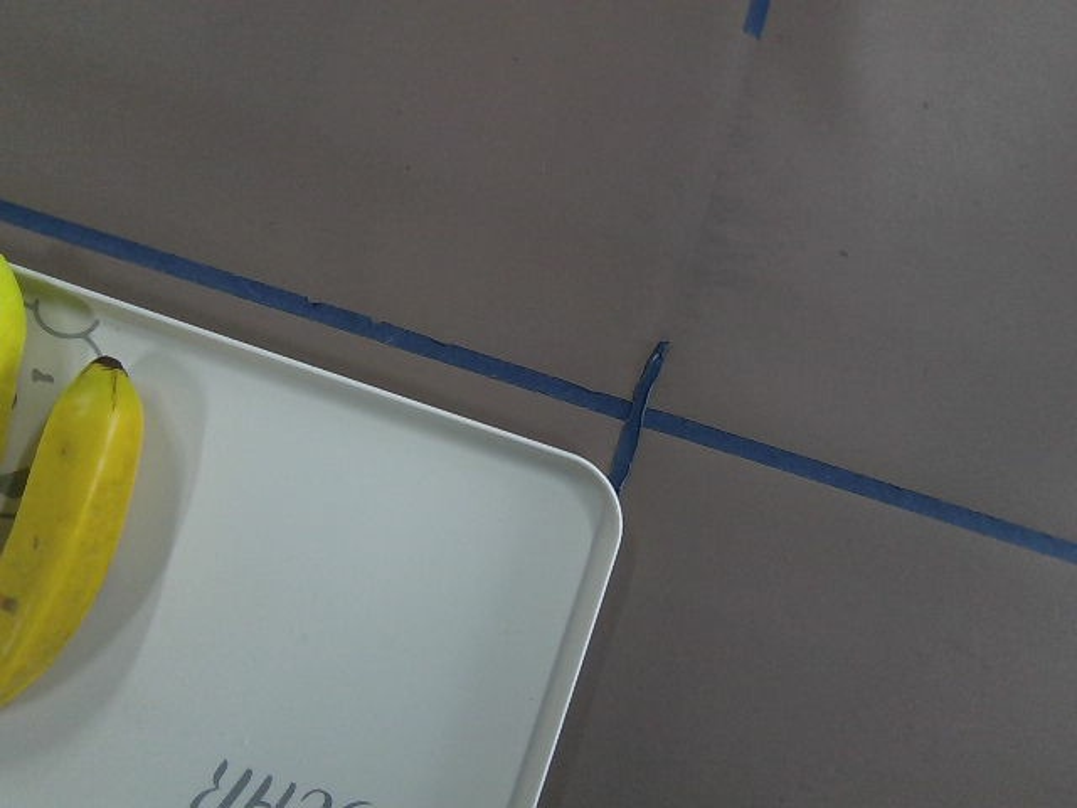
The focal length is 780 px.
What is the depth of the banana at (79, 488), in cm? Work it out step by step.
True size ≈ 14.7 cm
Edges: (7, 701), (121, 366)
Size in pixels = √((121 - 7)² + (701 - 366)²) = 354 px
Depth = focal length × true size / size in pixels = 780 × 14.7 / 354 = 32.4 cm
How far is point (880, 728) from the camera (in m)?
0.380
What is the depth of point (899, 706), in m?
0.381
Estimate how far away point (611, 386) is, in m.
0.383
